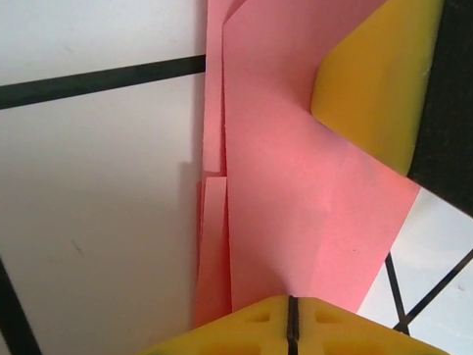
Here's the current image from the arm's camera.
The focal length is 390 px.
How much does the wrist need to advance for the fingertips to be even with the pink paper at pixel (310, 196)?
27 mm
